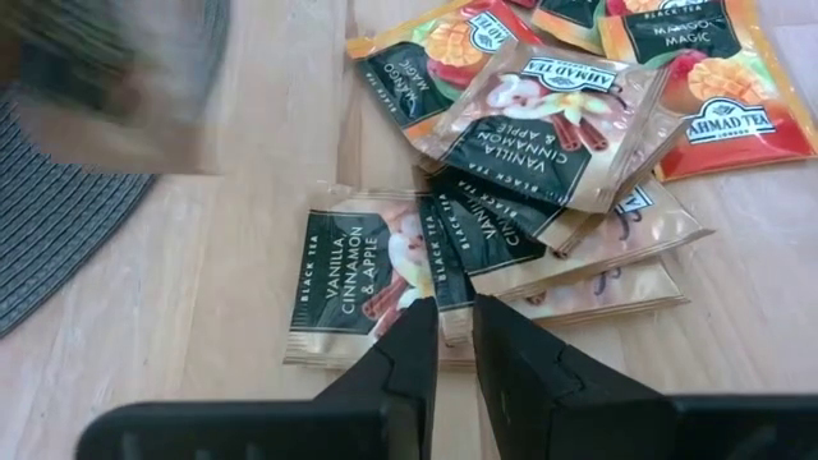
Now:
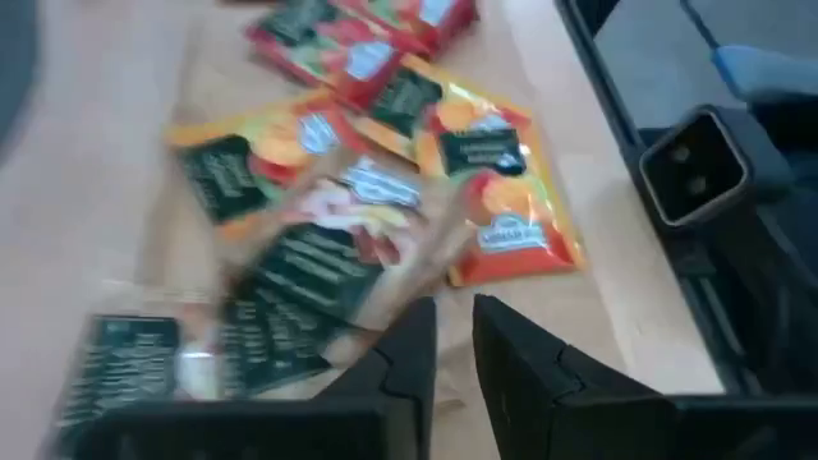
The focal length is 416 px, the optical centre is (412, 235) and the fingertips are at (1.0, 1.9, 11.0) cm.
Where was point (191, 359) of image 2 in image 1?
[401, 248]
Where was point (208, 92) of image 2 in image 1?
[375, 5]
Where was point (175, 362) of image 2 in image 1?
[387, 250]
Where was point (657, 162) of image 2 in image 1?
out of view
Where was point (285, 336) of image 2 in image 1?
[491, 225]
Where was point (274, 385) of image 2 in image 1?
[482, 271]
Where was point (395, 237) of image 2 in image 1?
[597, 122]
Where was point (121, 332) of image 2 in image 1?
[334, 226]
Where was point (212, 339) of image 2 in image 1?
[417, 230]
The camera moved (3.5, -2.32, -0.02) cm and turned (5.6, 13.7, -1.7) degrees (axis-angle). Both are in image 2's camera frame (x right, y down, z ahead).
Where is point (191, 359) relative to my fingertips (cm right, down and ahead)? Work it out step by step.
Match in image 1: (401, 248)
Lens distortion: small
Corrected for the turn = (401, 248) rotated by (-5.6, -13.7, 1.7) degrees = (297, 288)
Disparity in x = 297 - 191 = 106 px
Pixels from centre = 297 - 412 = -115 px
Depth = (focal length * move right - pixels from centre * move ahead) / disparity = (416 * 3.5 - (-115) * (-0.02)) / 106 = (1456 - 2.3) / 106 = 1453.7 / 106 = 13.7 cm
Right of the camera = (x - centre x) * depth / focal length = (191 - 412) * 13.7 / 416 = -7.3 cm
Down from the camera = (y - centre y) * depth / focal length = (359 - 235) * 13.7 / 416 = 4.1 cm
From the fingertips = (right, down, depth) - fingertips = (-7.3, 4.1, 13.7) - (1.0, 1.9, 11.0) = (-8.3, 2.2, 2.7) cm
Between the fingers? no
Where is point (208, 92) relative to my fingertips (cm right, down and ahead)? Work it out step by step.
Match in image 1: (375, 5)
Lens distortion: small
Corrected for the turn = (375, 5) rotated by (-5.6, -13.7, 1.7) degrees = (281, 44)
Disparity in x = 281 - 208 = 73 px
Pixels from centre = 281 - 412 = -131 px
Depth = (focal length * move right - pixels from centre * move ahead) / disparity = (416 * 3.5 - (-131) * (-0.02)) / 73 = (1456 - 2.62) / 73 = 1453.38 / 73 = 19.9 cm
Right of the camera = (x - centre x) * depth / focal length = (208 - 412) * 19.9 / 416 = -9.8 cm
Down from the camera = (y - centre y) * depth / focal length = (92 - 235) * 19.9 / 416 = -6.8 cm
From the fingertips = (right, down, depth) - fingertips = (-9.8, -6.8, 19.9) - (1.0, 1.9, 11.0) = (-10.8, -8.7, 8.9) cm
Between the fingers? no
